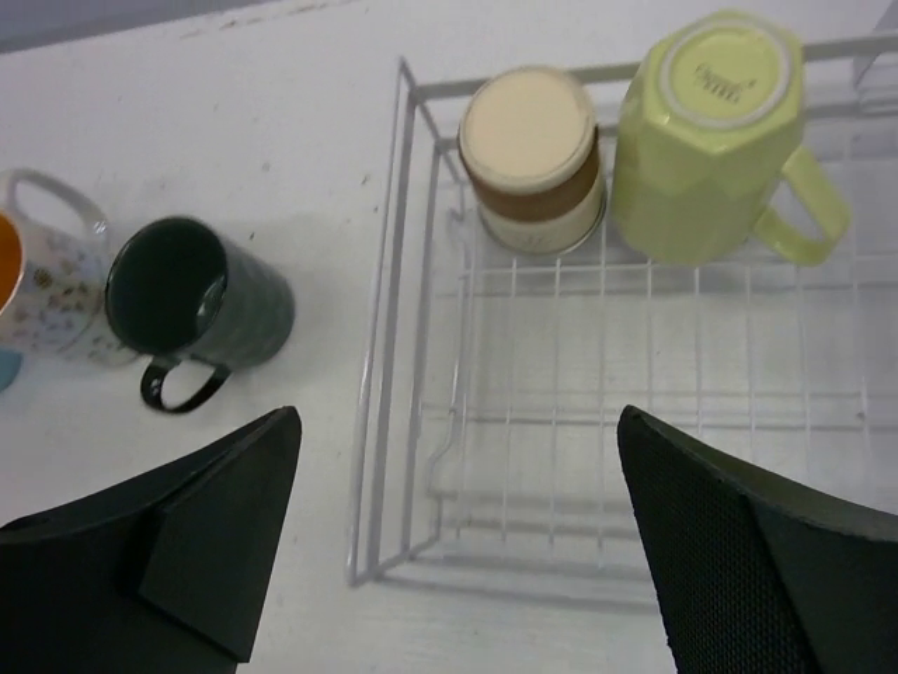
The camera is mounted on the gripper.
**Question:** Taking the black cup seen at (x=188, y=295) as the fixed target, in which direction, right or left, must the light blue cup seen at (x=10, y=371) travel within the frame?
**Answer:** Right.

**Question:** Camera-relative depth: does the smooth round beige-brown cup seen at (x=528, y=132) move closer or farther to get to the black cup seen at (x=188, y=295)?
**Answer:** Farther.

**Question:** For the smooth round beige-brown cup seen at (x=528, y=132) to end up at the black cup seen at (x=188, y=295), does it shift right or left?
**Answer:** Left.

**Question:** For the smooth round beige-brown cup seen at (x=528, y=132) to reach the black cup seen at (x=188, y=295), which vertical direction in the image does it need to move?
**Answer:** Down.

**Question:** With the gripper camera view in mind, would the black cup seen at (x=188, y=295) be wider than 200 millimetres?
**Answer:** No.

